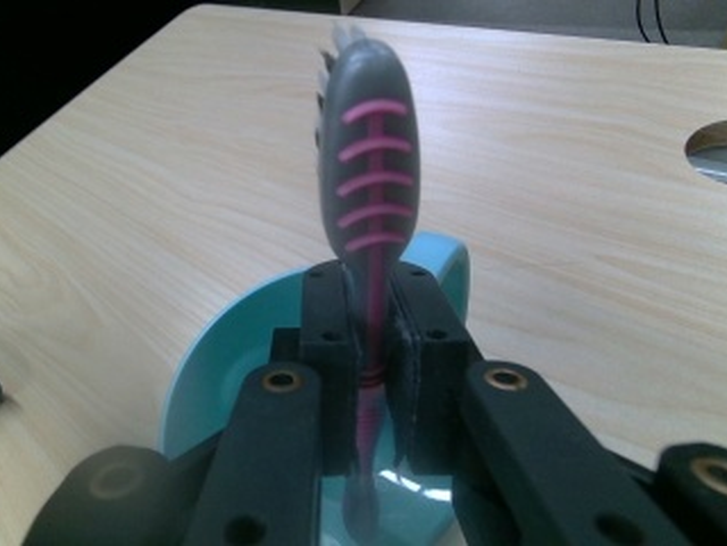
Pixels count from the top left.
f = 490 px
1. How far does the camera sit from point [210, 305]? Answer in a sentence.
The camera is separated from point [210, 305] by 11.1 inches.
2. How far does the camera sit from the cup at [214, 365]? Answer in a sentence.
The camera is separated from the cup at [214, 365] by 5.9 inches.
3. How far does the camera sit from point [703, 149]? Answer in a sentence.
The camera is separated from point [703, 149] by 11.4 inches.
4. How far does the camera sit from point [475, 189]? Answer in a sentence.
The camera is separated from point [475, 189] by 11.4 inches.
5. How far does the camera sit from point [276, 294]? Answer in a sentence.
The camera is separated from point [276, 294] by 6.0 inches.
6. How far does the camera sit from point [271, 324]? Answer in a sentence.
The camera is separated from point [271, 324] by 6.3 inches.
